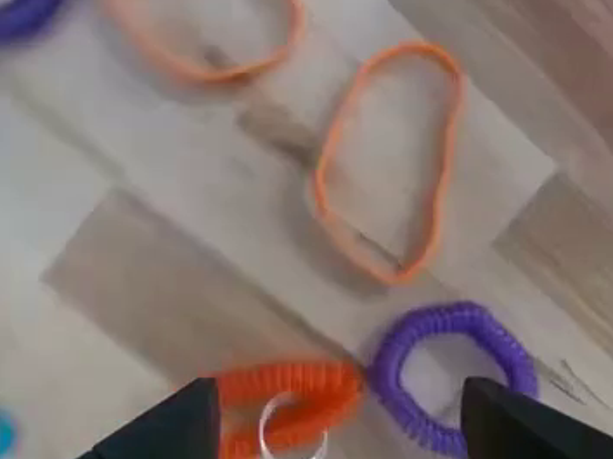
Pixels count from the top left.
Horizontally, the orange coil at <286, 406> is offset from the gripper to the left.
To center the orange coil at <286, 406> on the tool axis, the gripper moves 0.01 meters left and 0.04 meters down.
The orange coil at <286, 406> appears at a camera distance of 0.18 meters.
